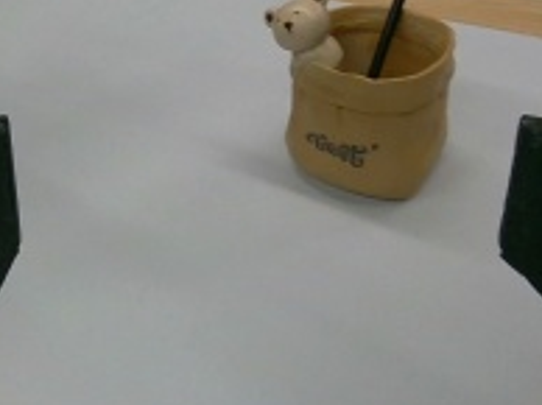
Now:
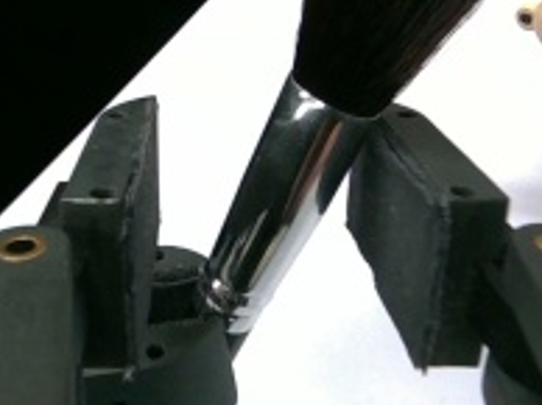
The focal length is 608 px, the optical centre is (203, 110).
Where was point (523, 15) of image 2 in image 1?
[268, 15]
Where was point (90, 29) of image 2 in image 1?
out of view
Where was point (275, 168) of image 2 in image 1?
moved
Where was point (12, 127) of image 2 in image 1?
out of view
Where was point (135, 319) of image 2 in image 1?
on the gripper
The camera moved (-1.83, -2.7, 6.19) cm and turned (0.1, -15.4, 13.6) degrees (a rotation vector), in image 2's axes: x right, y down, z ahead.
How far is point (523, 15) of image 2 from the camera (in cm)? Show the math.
Match in image 1: (268, 15)
Lens distortion: small
Without the rotation = (268, 15) rotated by (-0.1, 15.4, -13.6) degrees = (414, -23)
Disparity in x = 414 - 523 = -109 px
Pixels from centre = 414 - 203 = 211 px
Depth = (focal length * move right - pixels from centre * move ahead) / disparity = (608 * (-1.83) - 211 * 6.19) / (-109) = (-1112.64 - 1306.09) / (-109) = -2418.73 / (-109) = 22.2 cm
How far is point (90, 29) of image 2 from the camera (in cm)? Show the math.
Match in image 1: out of view, so can't triangulate
Depth ~ 139.4 cm
